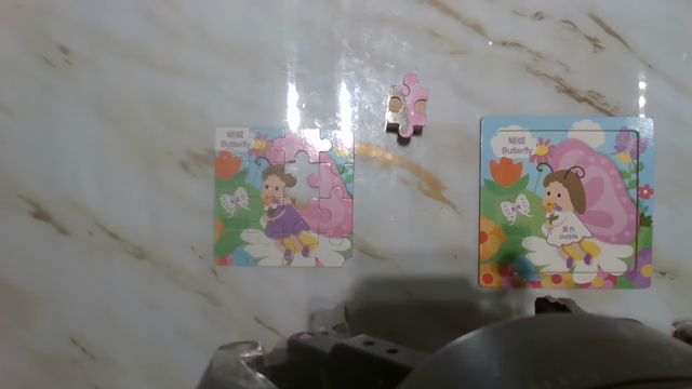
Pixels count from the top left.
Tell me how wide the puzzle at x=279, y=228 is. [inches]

4.7 in

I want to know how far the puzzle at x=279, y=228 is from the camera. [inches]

16.8 in

